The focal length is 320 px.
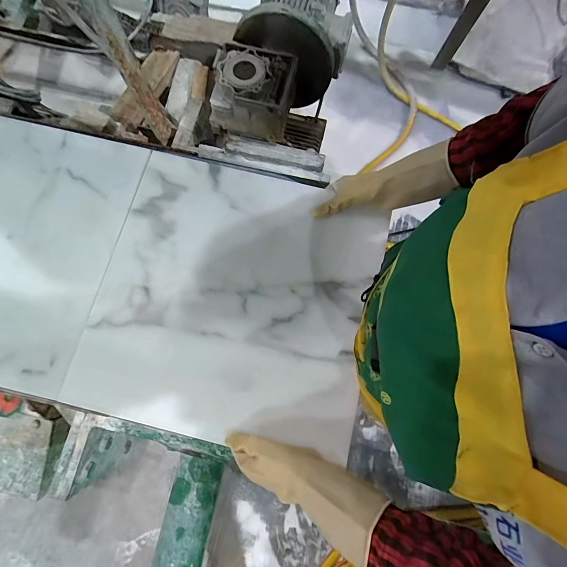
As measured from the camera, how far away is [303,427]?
0.49 m

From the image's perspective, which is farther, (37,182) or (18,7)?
(18,7)

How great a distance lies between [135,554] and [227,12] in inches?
91.66

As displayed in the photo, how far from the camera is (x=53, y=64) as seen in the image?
1.47 m

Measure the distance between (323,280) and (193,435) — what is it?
1.037 ft

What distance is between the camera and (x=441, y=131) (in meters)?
1.44

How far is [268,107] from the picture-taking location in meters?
0.55

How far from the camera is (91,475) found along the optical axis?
1.807 feet

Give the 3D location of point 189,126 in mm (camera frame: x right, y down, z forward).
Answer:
(-195, -325, 661)

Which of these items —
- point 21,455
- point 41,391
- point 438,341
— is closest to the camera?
point 438,341

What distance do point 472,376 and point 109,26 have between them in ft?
2.05

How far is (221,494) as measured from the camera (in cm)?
115.4

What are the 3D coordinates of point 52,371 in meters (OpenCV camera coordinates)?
(-0.361, 0.137, 0.498)

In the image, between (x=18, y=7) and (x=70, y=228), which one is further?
(x=18, y=7)

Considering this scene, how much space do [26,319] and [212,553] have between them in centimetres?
106.2

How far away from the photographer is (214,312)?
0.53 metres

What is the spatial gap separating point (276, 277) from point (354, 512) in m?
0.34

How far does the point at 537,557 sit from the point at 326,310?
1.215ft

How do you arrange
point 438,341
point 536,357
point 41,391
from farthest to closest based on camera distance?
point 41,391
point 438,341
point 536,357

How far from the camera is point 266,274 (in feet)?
1.78

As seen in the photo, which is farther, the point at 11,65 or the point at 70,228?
the point at 11,65

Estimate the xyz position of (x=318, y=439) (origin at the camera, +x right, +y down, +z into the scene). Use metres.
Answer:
(0.053, 0.233, 0.479)

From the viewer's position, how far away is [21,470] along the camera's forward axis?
82.3 centimetres
